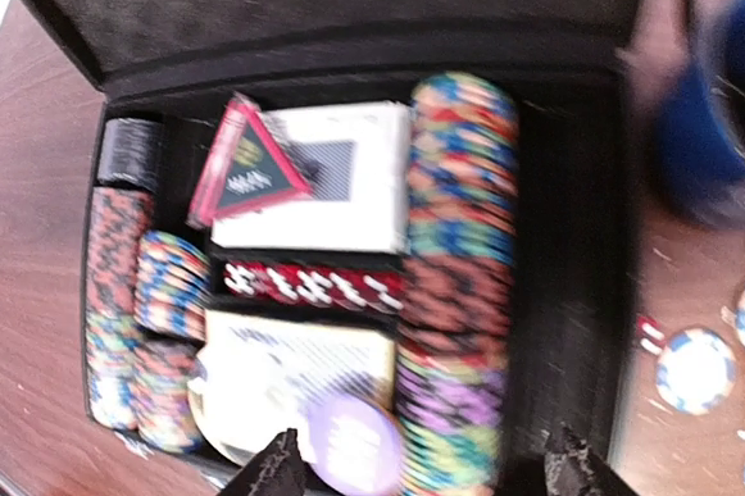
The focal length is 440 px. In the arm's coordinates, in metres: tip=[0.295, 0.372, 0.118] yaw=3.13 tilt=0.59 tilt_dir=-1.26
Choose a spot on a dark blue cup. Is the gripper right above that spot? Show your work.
Dark blue cup: at (739, 122)
Spot straight below the gripper: (457, 392)
Gap right in the image ≈ 0.144 m
Gap up in the image ≈ 0.113 m
Image right, in the arm's axes = (cos(yaw), sin(yaw)) = (cos(3.13), sin(3.13)) = (-1.000, 0.012)
Image up, in the arm's axes = (-sin(yaw), cos(yaw)) = (-0.012, -1.000)
Move = gap right × image right + gap up × image up = 0.144 × (-1.000, 0.012) + 0.113 × (-0.012, -1.000) = (-0.145, -0.111) m
Goal = tip + move = (0.295, 0.372) + (-0.145, -0.111) = (0.150, 0.261) m
Length of the move = √((-0.145)² + (-0.111)²) = 0.183 m
Lined up (within 0.02 m)? 0.183 ≥ 0.02, so no
